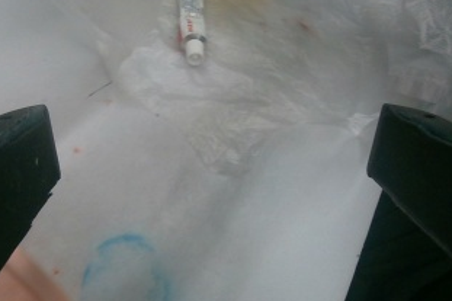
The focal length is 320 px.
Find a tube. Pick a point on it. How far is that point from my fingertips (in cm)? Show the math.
Where the fingertips would meet: pixel (212, 121), depth ≈ 10.8 cm
Tube: pixel (191, 16), depth ≈ 27.0 cm
Ahead = object depth − fingertip depth = 27.0 − 10.8 = 16.2 cm
Right of the fingertips ≈ -1.1 cm
Down from the fingertips ≈ -9.7 cm
Total distance = √(ahead² + right² + down²) = √(16.2² + (-1.1)² + (-9.7)²) = 18.9 cm
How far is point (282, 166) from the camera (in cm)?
22.2
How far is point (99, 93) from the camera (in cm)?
22.8
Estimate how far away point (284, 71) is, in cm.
27.3
